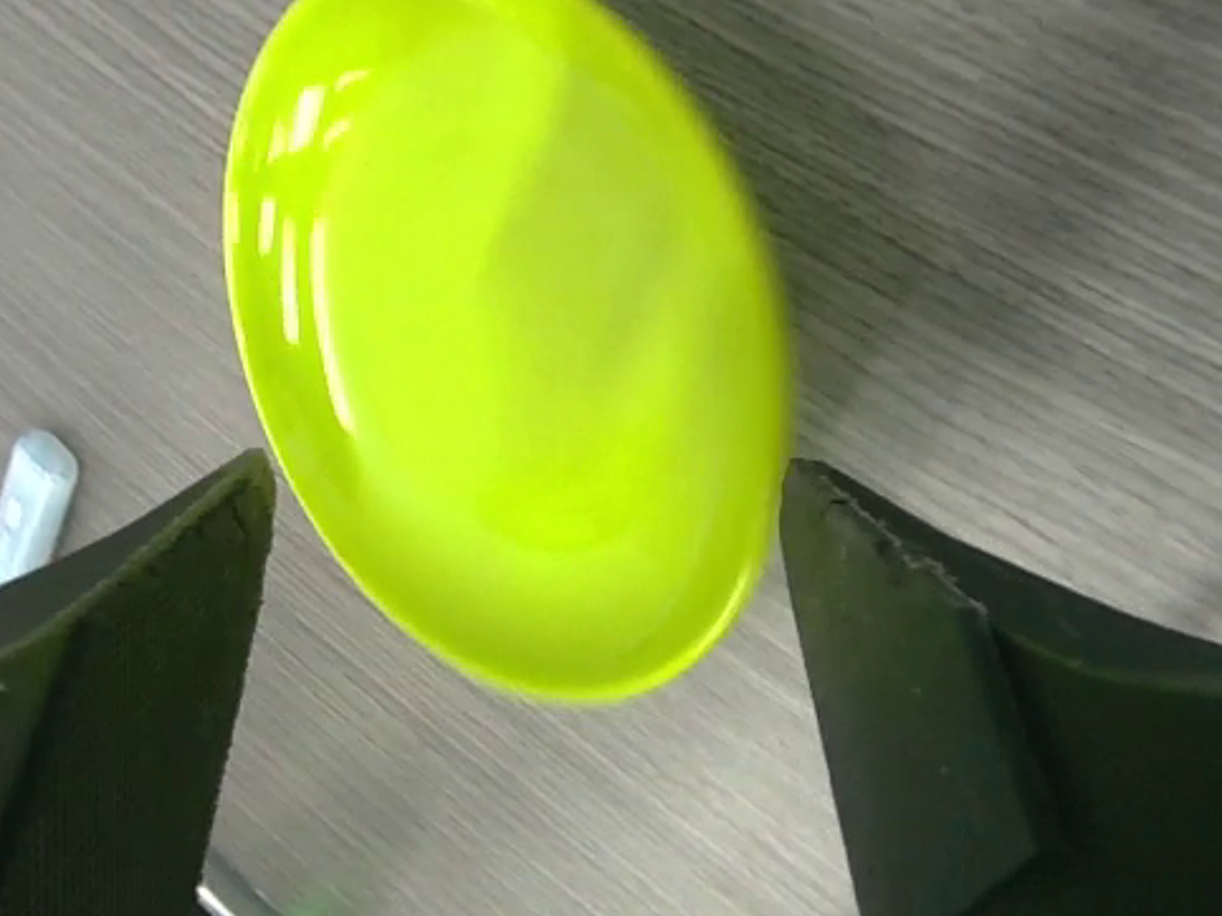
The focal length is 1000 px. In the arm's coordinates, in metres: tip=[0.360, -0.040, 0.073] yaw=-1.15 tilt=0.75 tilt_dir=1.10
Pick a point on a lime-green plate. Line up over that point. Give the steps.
Lime-green plate: at (502, 277)
Going straight down, the gripper lands at: (656, 393)
Error right in the image ≈ -0.036 m
Error up in the image ≈ 0.017 m
Image right, in the arm's axes = (cos(yaw), sin(yaw)) = (cos(-1.15), sin(-1.15)) = (0.408, -0.913)
Image up, in the arm's axes = (-sin(yaw), cos(yaw)) = (0.913, 0.408)
Move = error right * image right + error up * image up = -0.036 * (0.408, -0.913) + 0.017 * (0.913, 0.408) = (0.001, 0.040) m
Target = tip + move = (0.360, -0.040) + (0.001, 0.040) = (0.361, 0.000) m
Distance to move = sqrt(0.001^2 + 0.040^2) = 0.040 m
Lined up before moving (within 0.02 m)? 0.040 >= 0.02, so no
